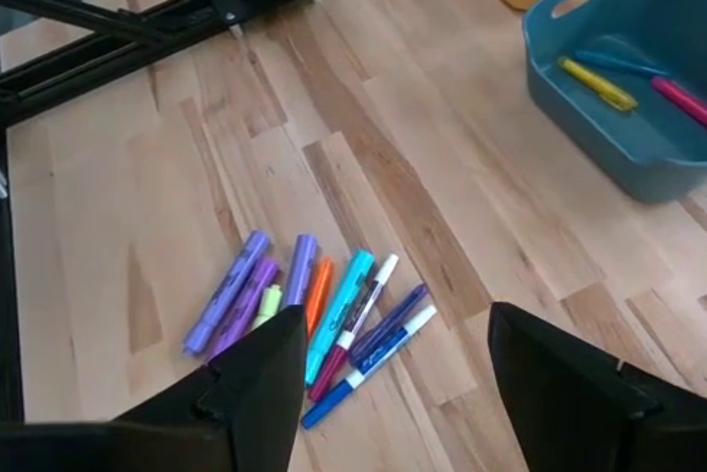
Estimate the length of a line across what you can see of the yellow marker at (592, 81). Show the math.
Real size ≈ 8.6 cm
Endpoints: (560, 60), (633, 109)
Apparent size = sqrt((633 - 560)^2 + (109 - 60)^2) = 88 px
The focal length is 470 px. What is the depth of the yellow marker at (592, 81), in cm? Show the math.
Depth = focal length * real size / apparent size = 470 * 8.6 / 88 = 45.9 cm
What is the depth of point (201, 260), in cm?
44.2
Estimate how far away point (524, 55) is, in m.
0.49
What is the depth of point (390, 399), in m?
0.36
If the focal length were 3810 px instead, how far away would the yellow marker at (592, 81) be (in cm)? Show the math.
Depth = focal length * real size / apparent size = 3810 * 8.6 / 88 = 372.3 cm
